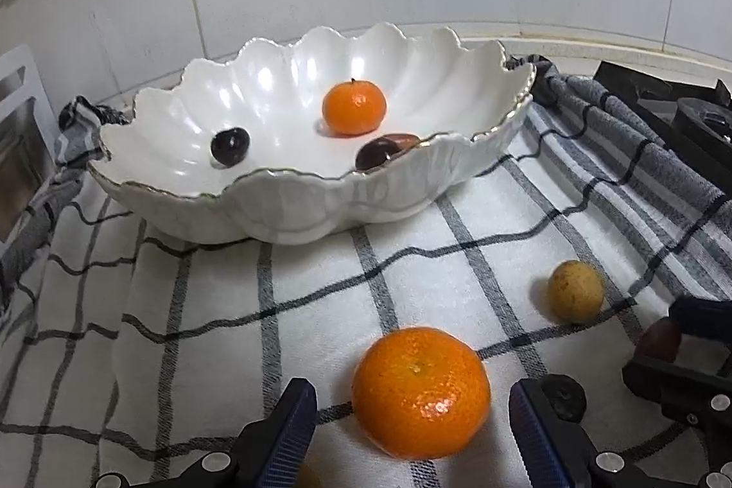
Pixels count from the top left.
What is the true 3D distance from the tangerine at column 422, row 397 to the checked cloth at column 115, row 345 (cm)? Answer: My estimate is 15.7 centimetres.
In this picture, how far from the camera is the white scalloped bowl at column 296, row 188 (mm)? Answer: Looks like 130 millimetres.
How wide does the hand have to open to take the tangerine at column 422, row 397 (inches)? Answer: I'd estimate 1.7 inches.
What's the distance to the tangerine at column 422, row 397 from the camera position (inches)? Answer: 4.4 inches from the camera.
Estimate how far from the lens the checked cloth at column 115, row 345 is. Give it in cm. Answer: Approximately 15.5 centimetres.
